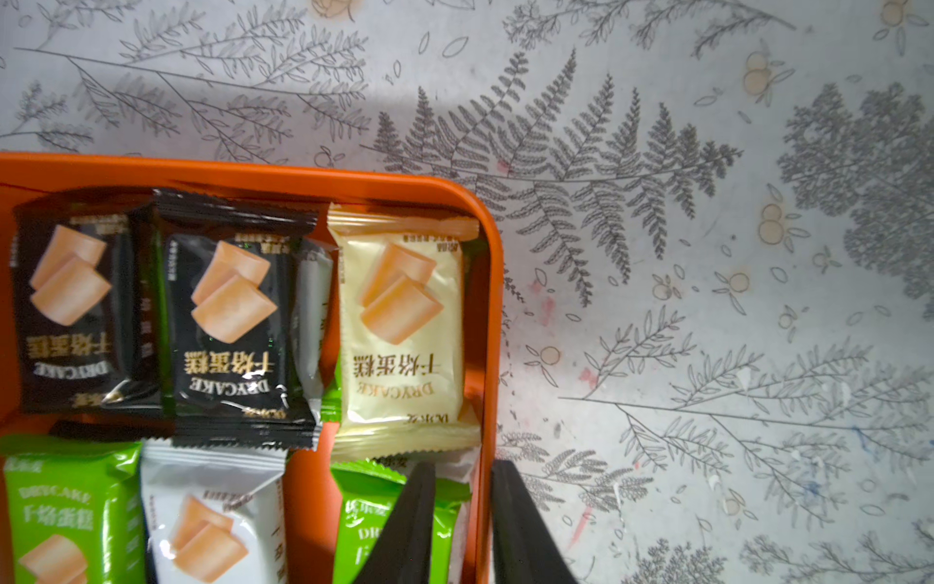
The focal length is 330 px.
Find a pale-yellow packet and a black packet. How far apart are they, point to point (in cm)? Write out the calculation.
Pale-yellow packet: at (400, 264), depth ≈ 11.4 cm
Black packet: at (231, 386), depth ≈ 11.9 cm
Difference across the image ≈ 7.4 cm
Depth difference = 11.9 - 11.4 = 0.5 cm
Straight-line distance = √(difference across the image² + depth difference²) = √(7.4² + 0.5²) = 7.4 cm
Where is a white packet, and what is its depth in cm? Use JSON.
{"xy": [212, 493], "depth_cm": 11.9}
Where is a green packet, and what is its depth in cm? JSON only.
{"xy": [89, 509], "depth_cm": 11.7}
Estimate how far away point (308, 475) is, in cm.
14.6
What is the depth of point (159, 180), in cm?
11.4
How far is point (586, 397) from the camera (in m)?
0.149
